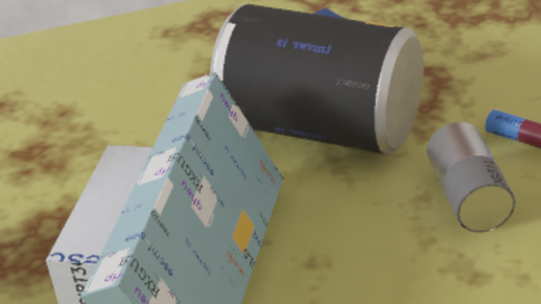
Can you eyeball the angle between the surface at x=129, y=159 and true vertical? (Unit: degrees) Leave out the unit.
90
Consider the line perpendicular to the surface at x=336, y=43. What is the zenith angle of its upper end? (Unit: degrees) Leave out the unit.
20
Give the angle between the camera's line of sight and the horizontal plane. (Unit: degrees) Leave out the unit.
35
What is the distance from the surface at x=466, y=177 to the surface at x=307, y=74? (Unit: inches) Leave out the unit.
4.4
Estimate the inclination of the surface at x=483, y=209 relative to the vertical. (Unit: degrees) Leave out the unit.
0
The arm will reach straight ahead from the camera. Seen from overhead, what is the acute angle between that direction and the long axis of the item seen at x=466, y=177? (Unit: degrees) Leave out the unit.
6
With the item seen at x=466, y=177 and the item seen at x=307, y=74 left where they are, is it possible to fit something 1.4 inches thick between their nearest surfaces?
no
